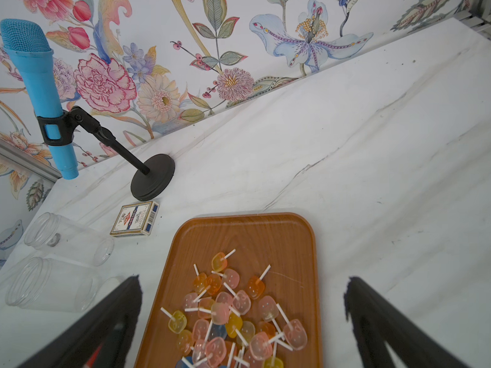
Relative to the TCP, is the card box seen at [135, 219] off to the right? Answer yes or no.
no

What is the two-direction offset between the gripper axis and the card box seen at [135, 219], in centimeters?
21.0 cm to the left and 16.5 cm down

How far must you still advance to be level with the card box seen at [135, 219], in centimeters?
25.8 cm

